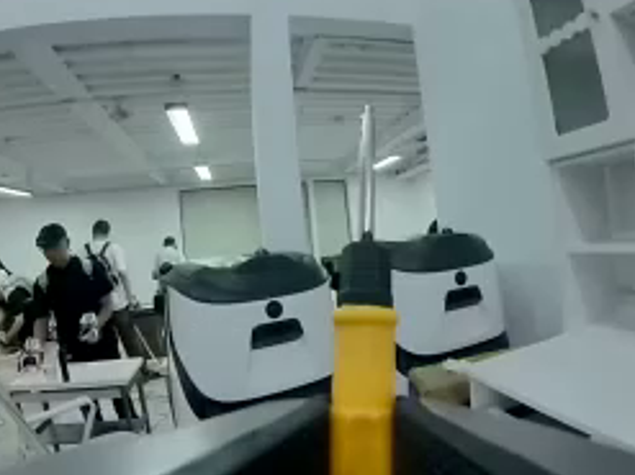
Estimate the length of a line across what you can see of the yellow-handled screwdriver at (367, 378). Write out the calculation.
True span ≈ 1.8 cm
Edge pixels: (331, 378), (393, 379)
Span in pixels = sqrt((393 - 331)^2 + (379 - 378)^2) = 62 px
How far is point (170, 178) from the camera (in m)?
4.785
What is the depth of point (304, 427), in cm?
9.1
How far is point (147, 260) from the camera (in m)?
5.145
